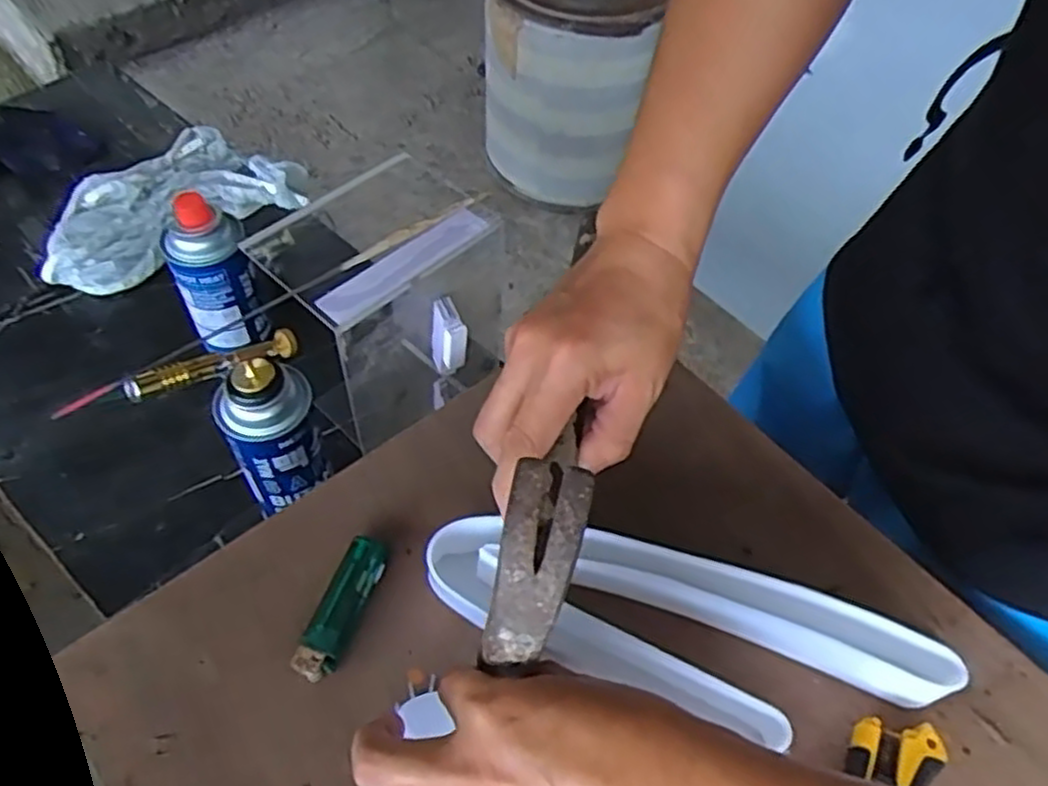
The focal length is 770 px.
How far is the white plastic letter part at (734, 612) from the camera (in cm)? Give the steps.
Edges: (439, 528), (931, 705)
Real size ≈ 28.3 cm
Size in pixels = sqrt((931 - 439)^2 + (705 - 528)^2) = 523 px
Depth = focal length * real size / size in pixels = 770 * 28.3 / 523 = 41.7 cm
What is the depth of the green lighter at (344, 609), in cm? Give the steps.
Edges: (376, 540), (305, 678)
Real size ≈ 8.7 cm
Size in pixels = sqrt((376 - 305)^2 + (678 - 540)^2) = 155 px
Depth = focal length * real size / size in pixels = 770 * 8.7 / 155 = 43.2 cm
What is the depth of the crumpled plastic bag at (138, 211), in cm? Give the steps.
Edges: (44, 282), (297, 164)
Real size ≈ 31.0 cm
Size in pixels = sqrt((297 - 44)^2 + (282 - 164)^2) = 279 px
Depth = focal length * real size / size in pixels = 770 * 31.0 / 279 = 85.6 cm
